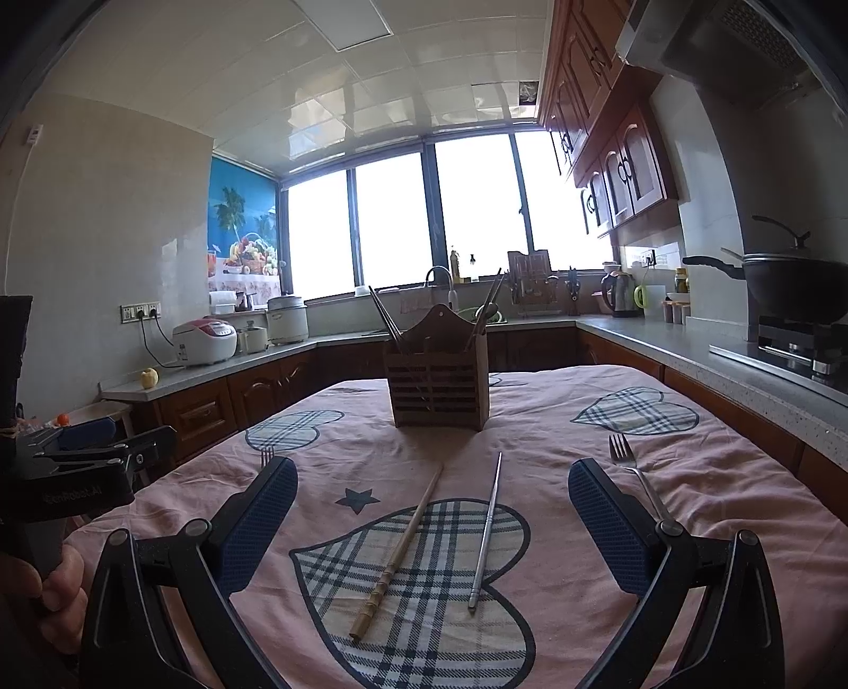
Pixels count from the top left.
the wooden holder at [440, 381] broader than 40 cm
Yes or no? No
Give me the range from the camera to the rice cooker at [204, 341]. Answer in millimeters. Around 1200 mm.
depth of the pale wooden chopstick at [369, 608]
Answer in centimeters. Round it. It's roughly 16 cm from the lens.
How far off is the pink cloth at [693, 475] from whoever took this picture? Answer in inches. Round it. Roughly 9 in from the viewpoint.
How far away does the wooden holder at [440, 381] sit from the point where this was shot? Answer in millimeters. It's about 475 mm away.
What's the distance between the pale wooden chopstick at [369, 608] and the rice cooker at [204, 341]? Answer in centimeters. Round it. About 144 cm, straight-line.
